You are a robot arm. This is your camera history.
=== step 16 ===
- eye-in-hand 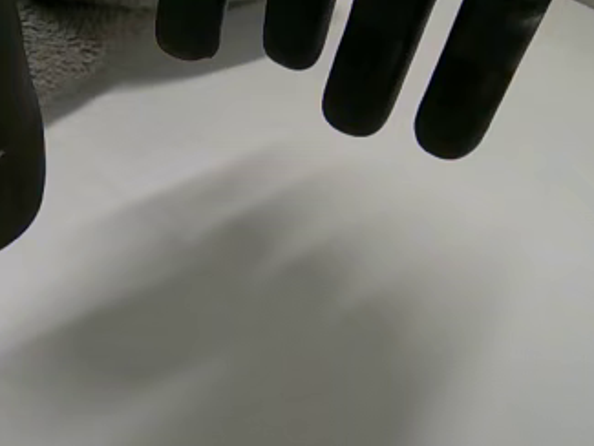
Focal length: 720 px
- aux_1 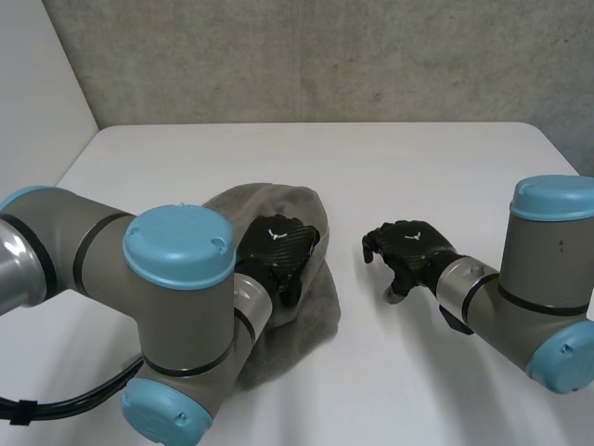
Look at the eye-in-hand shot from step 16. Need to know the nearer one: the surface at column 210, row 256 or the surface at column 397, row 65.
surface at column 397, row 65
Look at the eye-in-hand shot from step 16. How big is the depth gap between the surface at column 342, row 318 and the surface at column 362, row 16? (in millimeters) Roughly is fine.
46
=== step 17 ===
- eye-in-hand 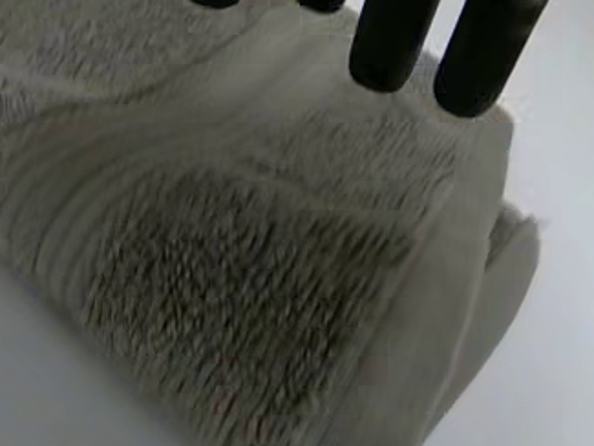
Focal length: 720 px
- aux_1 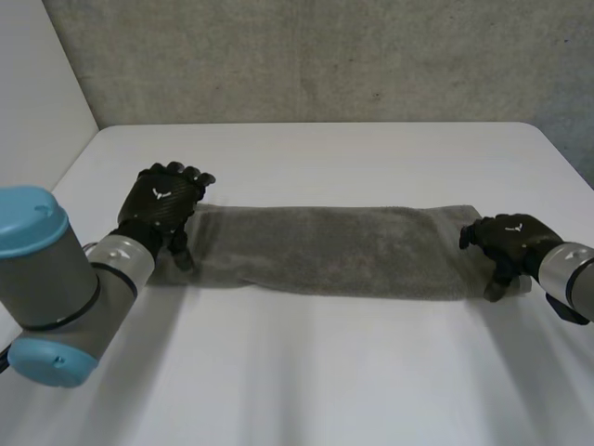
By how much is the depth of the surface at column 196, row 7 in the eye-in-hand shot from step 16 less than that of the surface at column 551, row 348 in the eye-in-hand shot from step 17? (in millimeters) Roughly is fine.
78
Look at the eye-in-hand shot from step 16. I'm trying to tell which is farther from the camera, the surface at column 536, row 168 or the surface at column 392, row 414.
surface at column 536, row 168
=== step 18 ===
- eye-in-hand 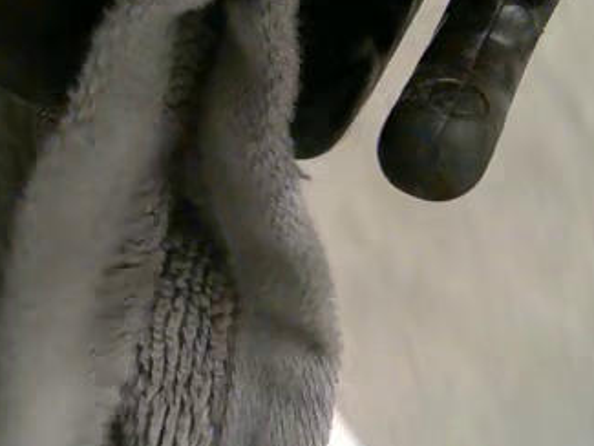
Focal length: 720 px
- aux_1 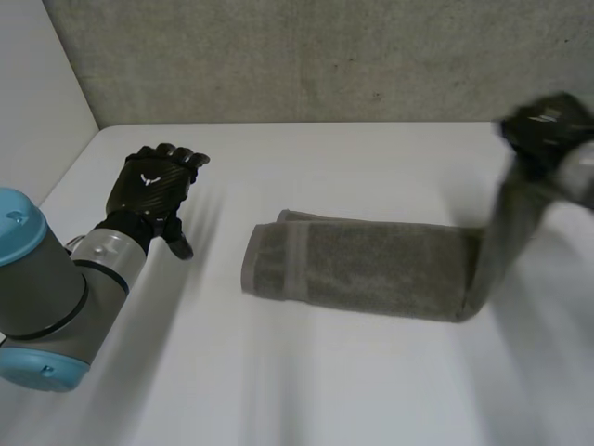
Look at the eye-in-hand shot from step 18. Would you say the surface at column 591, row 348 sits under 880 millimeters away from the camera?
yes
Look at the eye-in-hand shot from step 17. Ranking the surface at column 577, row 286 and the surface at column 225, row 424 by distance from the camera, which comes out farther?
surface at column 577, row 286
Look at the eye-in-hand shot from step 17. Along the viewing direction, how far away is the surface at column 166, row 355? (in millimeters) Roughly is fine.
163
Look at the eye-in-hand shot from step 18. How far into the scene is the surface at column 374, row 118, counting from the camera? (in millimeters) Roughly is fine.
606
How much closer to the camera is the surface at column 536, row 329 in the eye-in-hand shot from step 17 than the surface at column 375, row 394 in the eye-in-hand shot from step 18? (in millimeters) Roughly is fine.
419
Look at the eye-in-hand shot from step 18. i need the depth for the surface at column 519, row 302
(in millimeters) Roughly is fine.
614
